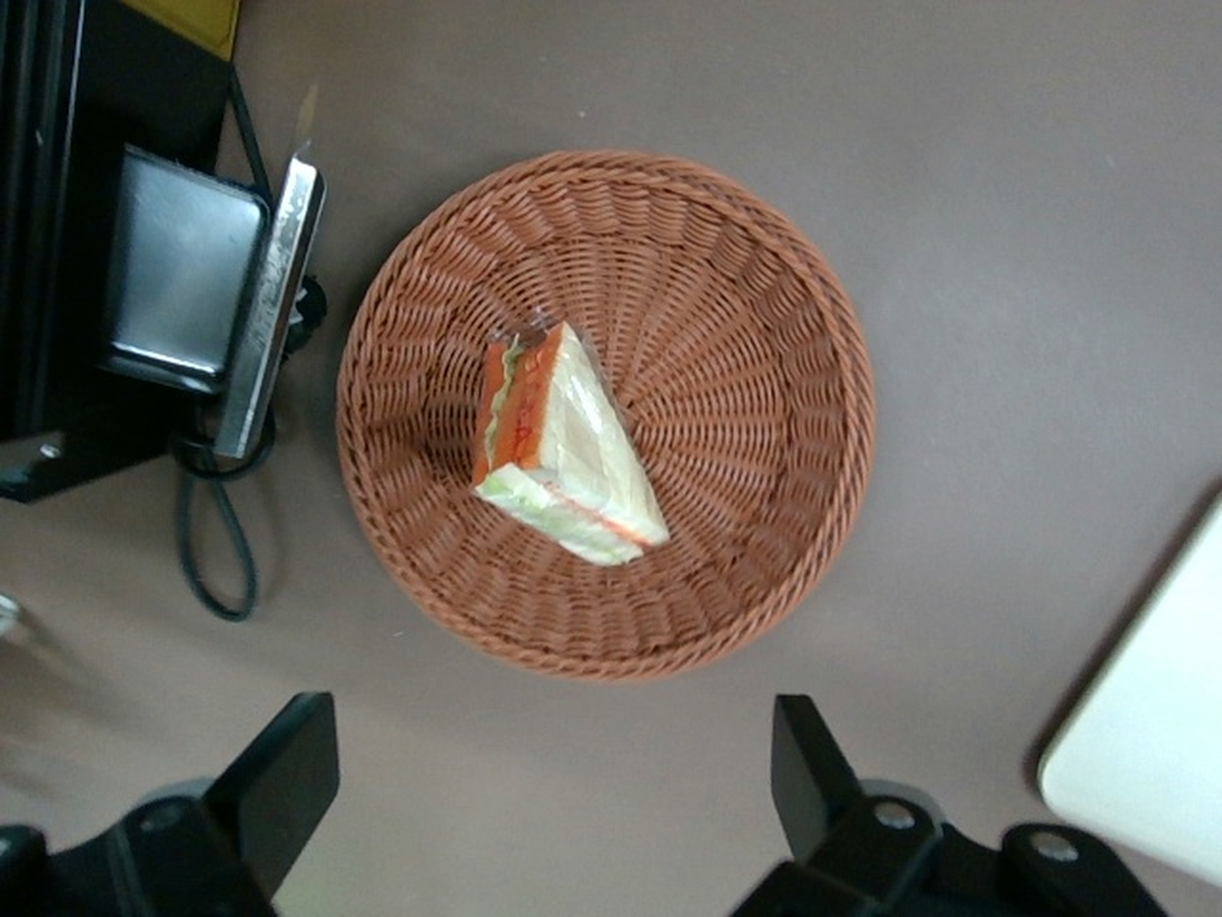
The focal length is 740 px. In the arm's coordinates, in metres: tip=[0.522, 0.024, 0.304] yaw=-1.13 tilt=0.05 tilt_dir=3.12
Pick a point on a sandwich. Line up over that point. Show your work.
Sandwich: at (562, 449)
Where the gripper would land: (597, 491)
Gap right in the picture ≈ -0.015 m
Gap up in the picture ≈ 0.024 m
Picture right, in the arm's axes = (cos(yaw), sin(yaw)) = (cos(-1.13), sin(-1.13)) = (0.427, -0.904)
Picture up, in the arm's axes = (-sin(yaw), cos(yaw)) = (0.904, 0.427)
Move = gap right * picture right + gap up * picture up = -0.015 * (0.427, -0.904) + 0.024 * (0.904, 0.427) = (0.015, 0.024) m
New position = tip + move = (0.522, 0.024) + (0.015, 0.024) = (0.537, 0.048) m
Distance to move = sqrt(0.015^2 + 0.024^2) = 0.028 m
Lined up already (within 0.02 m)? 0.028 >= 0.02, so no
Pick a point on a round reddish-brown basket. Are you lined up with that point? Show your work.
Round reddish-brown basket: at (762, 383)
Where the gripper would land: (597, 491)
Gap right in the picture ≈ 0.094 m
Gap up in the picture ≈ 0.044 m
Picture right, in the arm's axes = (cos(yaw), sin(yaw)) = (cos(-1.13), sin(-1.13)) = (0.427, -0.904)
Picture up, in the arm's axes = (-sin(yaw), cos(yaw)) = (0.904, 0.427)
Move = gap right * picture right + gap up * picture up = 0.094 * (0.427, -0.904) + 0.044 * (0.904, 0.427) = (0.080, -0.066) m
New position = tip + move = (0.522, 0.024) + (0.080, -0.066) = (0.602, -0.042) m
Distance to move = sqrt(0.080^2 + (-0.066)^2) = 0.104 m
Lined up (within 0.02 m)? 0.104 >= 0.02, so no
